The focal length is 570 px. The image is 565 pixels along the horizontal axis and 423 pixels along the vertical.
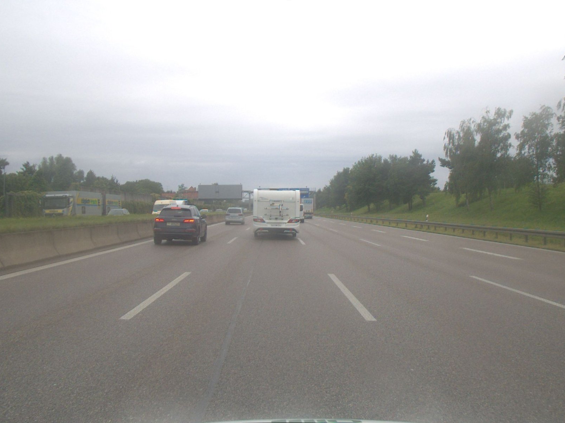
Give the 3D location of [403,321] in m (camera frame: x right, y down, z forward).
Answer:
(1.73, 1.50, 8.10)

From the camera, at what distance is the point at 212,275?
13.4 meters

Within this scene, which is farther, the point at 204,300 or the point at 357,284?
the point at 357,284

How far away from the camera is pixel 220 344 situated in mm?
6609

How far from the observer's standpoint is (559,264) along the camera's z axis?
56.9ft

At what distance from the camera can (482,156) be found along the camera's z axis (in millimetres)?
63048

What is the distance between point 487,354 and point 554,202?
54287mm

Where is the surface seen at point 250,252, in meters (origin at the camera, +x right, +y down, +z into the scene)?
(-1.17, 1.43, 20.60)

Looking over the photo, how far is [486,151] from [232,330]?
200 feet

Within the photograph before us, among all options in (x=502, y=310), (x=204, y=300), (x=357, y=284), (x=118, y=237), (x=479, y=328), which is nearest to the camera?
(x=479, y=328)

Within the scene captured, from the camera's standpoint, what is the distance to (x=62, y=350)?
612 cm

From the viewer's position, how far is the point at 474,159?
66381mm

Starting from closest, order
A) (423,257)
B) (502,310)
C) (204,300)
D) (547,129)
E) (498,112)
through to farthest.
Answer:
(502,310) → (204,300) → (423,257) → (547,129) → (498,112)

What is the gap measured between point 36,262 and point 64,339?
376 inches

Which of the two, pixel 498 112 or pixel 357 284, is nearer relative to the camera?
pixel 357 284

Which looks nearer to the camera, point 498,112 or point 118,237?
point 118,237

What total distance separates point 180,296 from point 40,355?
4.19 metres

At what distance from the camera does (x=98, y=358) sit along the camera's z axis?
588 centimetres

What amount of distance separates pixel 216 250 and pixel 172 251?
64.7 inches

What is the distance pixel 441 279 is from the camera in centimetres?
1335

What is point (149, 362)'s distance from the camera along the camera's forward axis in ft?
19.0

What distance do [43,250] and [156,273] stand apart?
4.46 metres

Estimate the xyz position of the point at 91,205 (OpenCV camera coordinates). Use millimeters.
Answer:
(-19329, -549, 57845)
